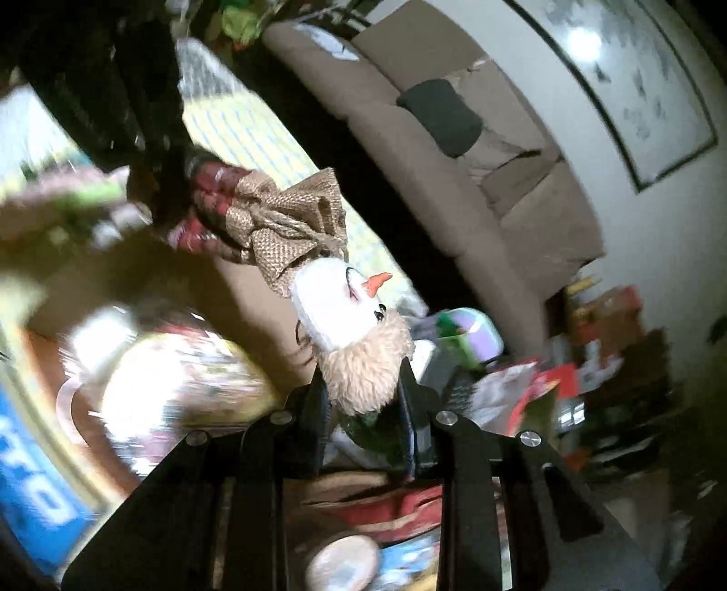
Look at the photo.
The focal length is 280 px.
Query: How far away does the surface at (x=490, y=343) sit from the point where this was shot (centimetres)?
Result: ~45.1 cm
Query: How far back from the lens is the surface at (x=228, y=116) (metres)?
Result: ~0.403 m
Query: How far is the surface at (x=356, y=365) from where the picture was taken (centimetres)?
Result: ~10.4 cm
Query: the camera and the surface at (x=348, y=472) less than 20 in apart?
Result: yes
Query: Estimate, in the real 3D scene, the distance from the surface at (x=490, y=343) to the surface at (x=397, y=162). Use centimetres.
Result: ~67.6 cm
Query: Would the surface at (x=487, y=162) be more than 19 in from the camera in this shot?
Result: yes
